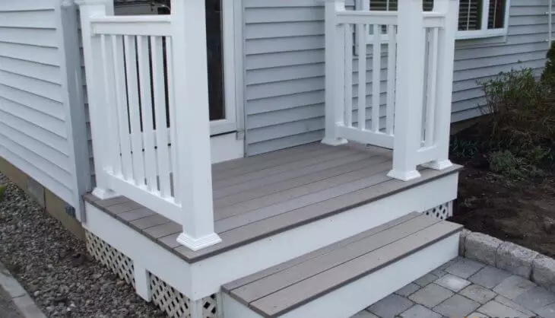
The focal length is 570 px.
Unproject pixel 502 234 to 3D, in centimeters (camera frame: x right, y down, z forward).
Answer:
(142, 48, 359)

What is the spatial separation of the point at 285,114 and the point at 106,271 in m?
1.77

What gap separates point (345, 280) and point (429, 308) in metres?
0.50

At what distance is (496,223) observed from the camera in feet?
12.3

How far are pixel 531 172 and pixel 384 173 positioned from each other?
5.64ft

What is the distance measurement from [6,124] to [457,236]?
3565mm

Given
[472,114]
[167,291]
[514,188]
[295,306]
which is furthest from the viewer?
[472,114]

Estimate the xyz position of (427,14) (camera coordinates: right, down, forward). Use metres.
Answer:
(0.92, -0.88, 3.45)

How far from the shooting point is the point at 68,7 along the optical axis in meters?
3.12

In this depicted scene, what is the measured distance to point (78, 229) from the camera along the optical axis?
12.2 feet

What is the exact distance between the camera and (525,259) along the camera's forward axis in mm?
3051

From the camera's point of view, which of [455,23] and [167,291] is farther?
[455,23]

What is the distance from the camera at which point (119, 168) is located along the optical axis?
318 centimetres

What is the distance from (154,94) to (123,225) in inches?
30.0

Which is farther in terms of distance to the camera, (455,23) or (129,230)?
(455,23)

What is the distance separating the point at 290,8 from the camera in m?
4.19

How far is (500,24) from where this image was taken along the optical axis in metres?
6.28

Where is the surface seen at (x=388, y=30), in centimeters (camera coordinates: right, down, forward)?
(75, -87, 383)

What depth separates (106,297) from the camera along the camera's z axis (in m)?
3.10

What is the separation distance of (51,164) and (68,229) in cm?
46

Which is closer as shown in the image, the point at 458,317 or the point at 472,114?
the point at 458,317

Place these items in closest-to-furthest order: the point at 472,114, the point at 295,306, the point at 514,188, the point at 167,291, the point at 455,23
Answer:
the point at 295,306
the point at 167,291
the point at 455,23
the point at 514,188
the point at 472,114

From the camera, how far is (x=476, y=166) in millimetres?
5051
